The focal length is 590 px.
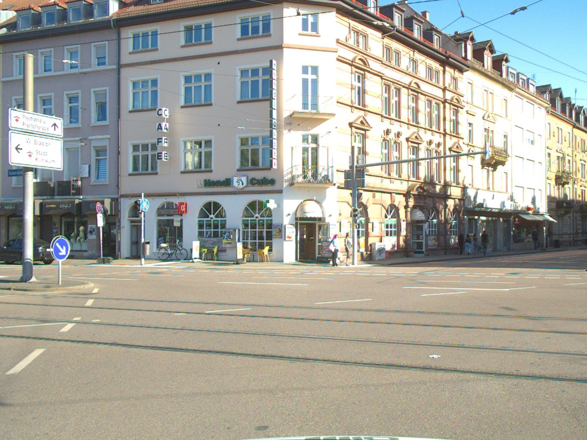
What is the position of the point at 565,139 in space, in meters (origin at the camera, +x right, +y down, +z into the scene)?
(33.39, -9.48, 71.21)

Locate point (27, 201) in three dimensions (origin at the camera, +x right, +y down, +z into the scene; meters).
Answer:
(-18.01, -1.21, 41.05)

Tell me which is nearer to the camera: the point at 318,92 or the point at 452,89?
the point at 318,92

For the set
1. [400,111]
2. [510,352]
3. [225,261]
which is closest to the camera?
[510,352]

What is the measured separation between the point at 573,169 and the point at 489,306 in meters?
70.7

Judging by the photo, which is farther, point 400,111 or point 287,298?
point 400,111

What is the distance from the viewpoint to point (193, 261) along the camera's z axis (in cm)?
3328

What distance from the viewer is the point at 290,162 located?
3352 cm

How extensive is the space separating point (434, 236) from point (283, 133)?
17141mm

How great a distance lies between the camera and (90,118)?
129 ft

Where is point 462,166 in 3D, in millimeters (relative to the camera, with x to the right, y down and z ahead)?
(13904, -4180, 48170)

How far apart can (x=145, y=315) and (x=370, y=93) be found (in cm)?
2918

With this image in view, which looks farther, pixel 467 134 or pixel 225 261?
pixel 467 134

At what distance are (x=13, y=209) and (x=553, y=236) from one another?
55.5 m

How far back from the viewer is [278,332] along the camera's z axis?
895cm

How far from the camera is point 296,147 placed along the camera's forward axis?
33.6 metres

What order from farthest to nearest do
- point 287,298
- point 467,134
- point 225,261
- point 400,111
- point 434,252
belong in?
point 467,134
point 434,252
point 400,111
point 225,261
point 287,298

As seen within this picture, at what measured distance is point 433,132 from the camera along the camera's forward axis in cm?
4443

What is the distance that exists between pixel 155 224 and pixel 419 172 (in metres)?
18.9

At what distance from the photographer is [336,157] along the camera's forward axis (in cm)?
3417

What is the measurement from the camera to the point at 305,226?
36044 millimetres

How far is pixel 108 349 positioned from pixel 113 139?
1286 inches

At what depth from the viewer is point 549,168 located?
6618cm
